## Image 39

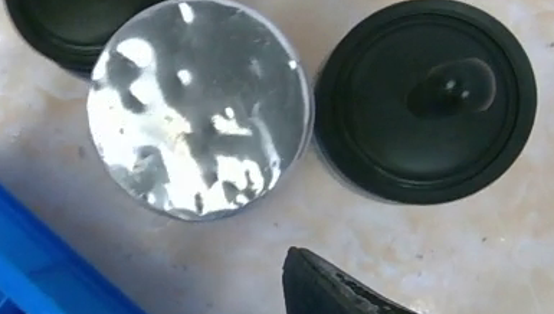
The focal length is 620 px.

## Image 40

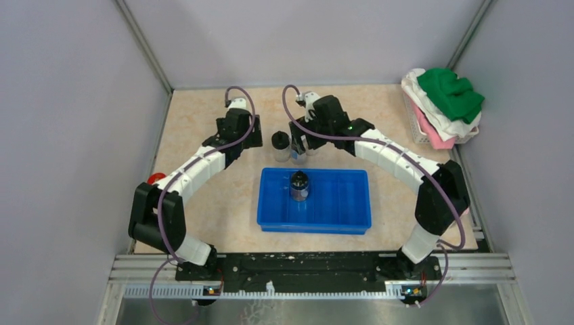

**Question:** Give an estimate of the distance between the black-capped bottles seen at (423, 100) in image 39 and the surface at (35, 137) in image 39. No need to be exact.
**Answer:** Straight line: 0.21 metres.

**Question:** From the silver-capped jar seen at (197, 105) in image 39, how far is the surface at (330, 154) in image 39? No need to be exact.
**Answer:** About 0.06 metres, straight-line.

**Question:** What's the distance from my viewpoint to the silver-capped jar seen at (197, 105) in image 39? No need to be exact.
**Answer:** It's roughly 0.15 metres from the lens.

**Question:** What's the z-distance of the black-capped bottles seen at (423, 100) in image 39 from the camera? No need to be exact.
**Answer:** It's roughly 0.18 metres from the lens.

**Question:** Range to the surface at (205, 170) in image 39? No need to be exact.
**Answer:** 0.16 metres.

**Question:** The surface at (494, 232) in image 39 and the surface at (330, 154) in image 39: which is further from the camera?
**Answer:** The surface at (494, 232) in image 39, it's more distant.

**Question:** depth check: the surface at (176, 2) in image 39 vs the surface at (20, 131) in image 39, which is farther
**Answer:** The more distant is the surface at (20, 131) in image 39.

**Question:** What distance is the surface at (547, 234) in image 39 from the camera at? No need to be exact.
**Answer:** It's 0.31 metres away.

